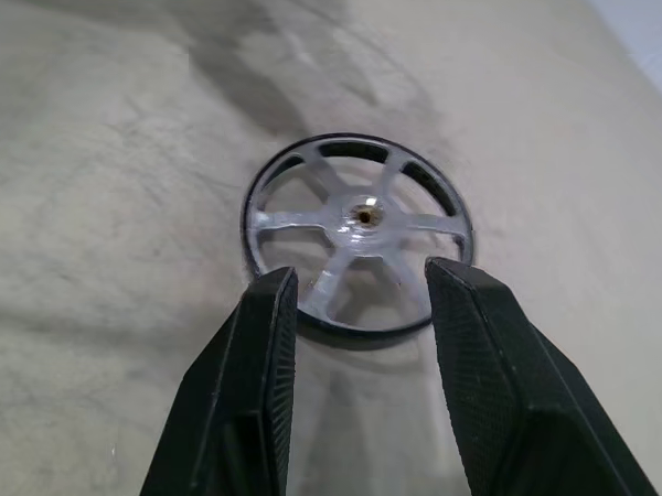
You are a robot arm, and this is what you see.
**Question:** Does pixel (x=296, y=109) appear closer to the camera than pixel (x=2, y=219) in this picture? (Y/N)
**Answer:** N

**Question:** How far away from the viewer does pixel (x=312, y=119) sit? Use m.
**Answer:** Approx. 0.224 meters

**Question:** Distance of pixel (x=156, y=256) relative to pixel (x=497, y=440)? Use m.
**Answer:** Approx. 0.122 meters

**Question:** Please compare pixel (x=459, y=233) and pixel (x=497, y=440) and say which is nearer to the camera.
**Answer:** Pixel (x=497, y=440)

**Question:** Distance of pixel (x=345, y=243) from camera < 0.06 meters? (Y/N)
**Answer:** N

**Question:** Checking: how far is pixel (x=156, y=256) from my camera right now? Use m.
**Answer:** Approx. 0.148 meters

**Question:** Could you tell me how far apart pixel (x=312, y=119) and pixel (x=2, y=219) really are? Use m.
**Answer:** Approx. 0.142 meters

